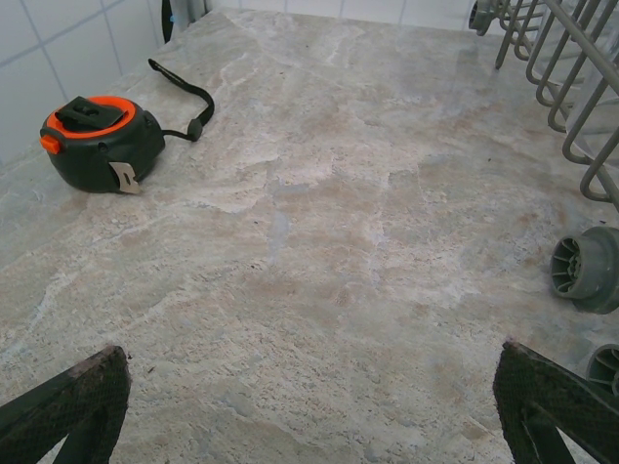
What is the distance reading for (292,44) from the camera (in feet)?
1.242

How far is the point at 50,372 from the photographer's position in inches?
5.53

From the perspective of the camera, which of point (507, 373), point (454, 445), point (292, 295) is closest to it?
point (507, 373)

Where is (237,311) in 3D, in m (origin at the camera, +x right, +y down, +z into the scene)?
(-0.030, 0.033, 0.162)

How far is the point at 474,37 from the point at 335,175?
0.974ft

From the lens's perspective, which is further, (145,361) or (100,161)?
(100,161)

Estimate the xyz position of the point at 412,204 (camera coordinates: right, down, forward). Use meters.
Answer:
(0.057, -0.015, 0.213)

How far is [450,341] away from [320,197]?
10.2 centimetres

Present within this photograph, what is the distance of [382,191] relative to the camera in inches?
8.67

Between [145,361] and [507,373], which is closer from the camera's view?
[507,373]

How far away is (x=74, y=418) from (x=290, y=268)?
0.113m

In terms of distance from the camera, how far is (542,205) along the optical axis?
8.49 inches

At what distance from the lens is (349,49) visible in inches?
14.73

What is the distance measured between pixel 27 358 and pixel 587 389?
0.579 ft

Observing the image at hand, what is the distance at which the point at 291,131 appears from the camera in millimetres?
263

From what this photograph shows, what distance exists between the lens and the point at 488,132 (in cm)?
27.0

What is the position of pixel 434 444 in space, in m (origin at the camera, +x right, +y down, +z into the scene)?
(0.042, 0.071, 0.127)

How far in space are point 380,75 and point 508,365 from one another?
0.294 meters

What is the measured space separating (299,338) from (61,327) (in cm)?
9.7

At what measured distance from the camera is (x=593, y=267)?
6.07 inches

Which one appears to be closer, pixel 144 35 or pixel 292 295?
pixel 292 295

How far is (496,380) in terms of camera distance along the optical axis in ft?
0.315

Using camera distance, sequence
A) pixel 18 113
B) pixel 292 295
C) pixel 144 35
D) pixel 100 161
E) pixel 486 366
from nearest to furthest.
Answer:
pixel 486 366 < pixel 292 295 < pixel 100 161 < pixel 18 113 < pixel 144 35
